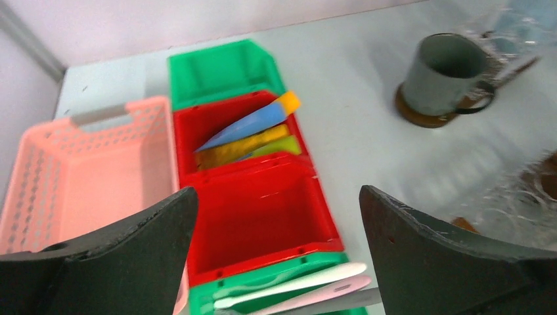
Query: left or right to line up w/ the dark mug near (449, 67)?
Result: I'm going with right.
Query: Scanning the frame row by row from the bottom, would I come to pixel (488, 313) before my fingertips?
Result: Yes.
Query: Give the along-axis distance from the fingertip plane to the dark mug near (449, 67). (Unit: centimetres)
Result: 29.7 centimetres more.
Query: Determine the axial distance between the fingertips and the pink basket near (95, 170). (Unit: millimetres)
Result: Close to 194 millimetres.
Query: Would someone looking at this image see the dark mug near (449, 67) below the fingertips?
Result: No.
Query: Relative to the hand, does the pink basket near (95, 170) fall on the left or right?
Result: My answer: left.
